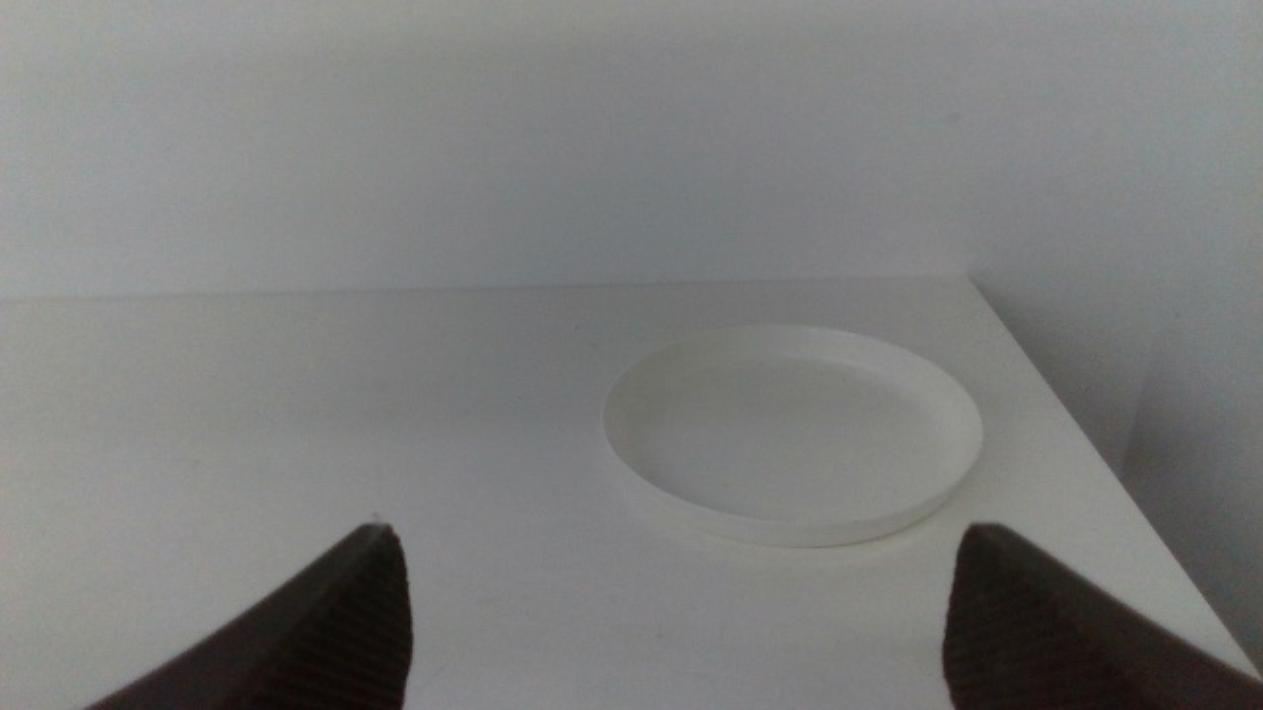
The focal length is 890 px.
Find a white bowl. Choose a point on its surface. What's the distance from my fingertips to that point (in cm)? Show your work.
Where the fingertips would meet: pixel (681, 590), depth ≈ 11.9 cm
White bowl: pixel (794, 430), depth ≈ 46.4 cm
Ahead = object depth − fingertip depth = 46.4 − 11.9 = 34.5 cm
Right of the fingertips ≈ 7.8 cm
Down from the fingertips ≈ 0.9 cm
Distance = √(ahead² + right² + down²) = √(34.5² + 7.8² + 0.9²) = 35.4 cm
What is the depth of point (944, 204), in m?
0.617
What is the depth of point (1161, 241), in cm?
62.4
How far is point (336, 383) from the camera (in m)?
0.532
